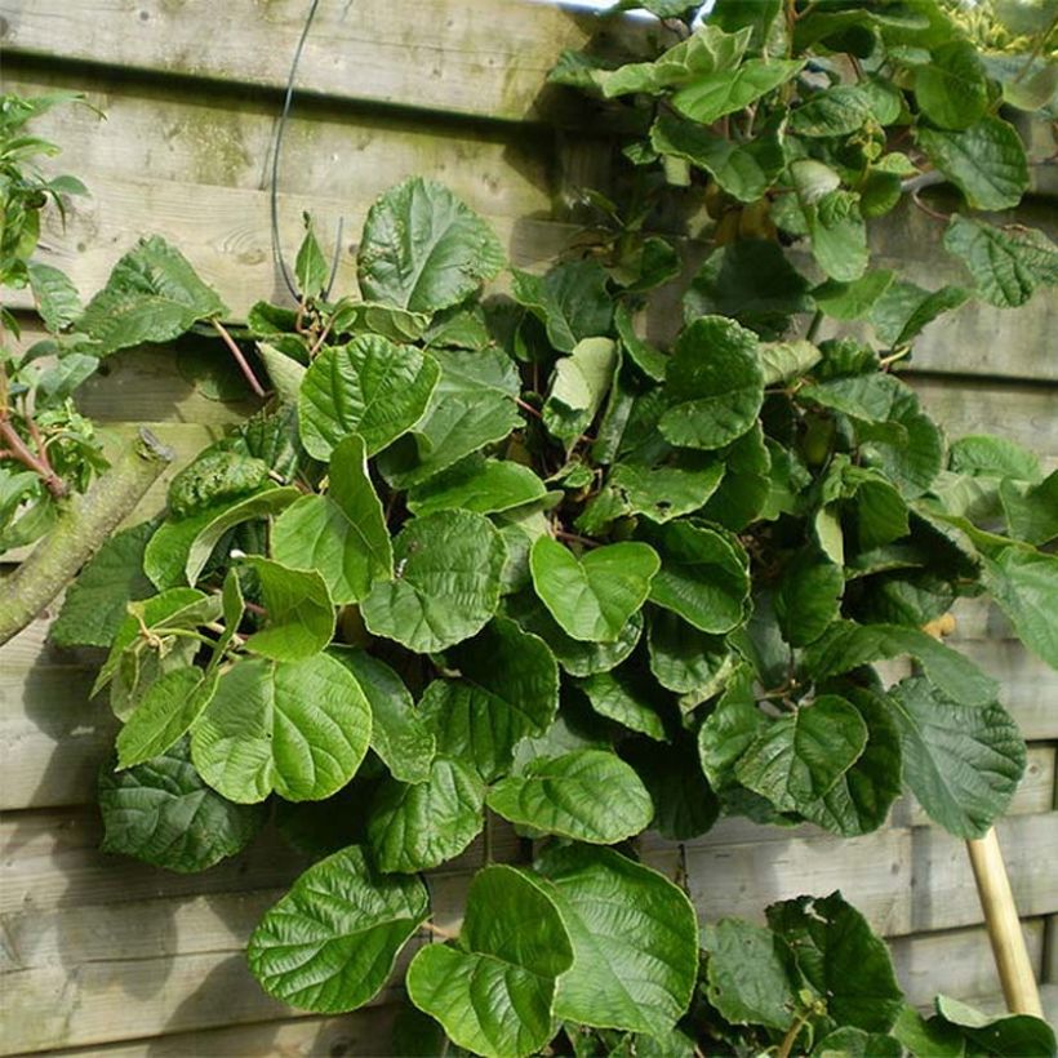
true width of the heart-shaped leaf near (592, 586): 0.09 m
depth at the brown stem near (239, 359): 1.51 m
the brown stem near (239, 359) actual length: 0.08 m
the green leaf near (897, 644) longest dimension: 0.16 m
